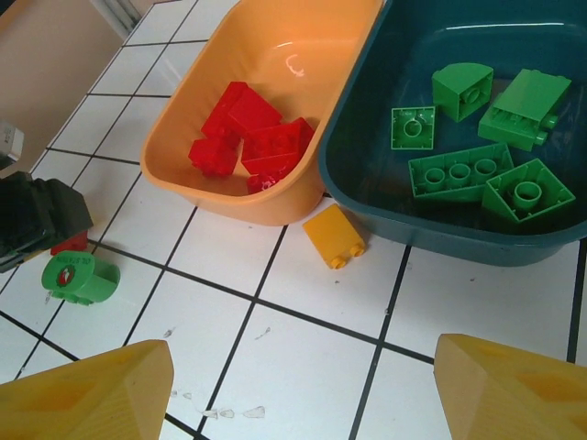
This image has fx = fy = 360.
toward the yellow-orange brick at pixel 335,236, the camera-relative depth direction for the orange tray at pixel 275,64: closer
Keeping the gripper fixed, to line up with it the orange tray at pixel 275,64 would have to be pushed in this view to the right.
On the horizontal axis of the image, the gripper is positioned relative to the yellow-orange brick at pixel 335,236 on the left.
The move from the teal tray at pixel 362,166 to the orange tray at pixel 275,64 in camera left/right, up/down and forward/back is 7.4 cm left, 13.1 cm up and 11.6 cm forward.
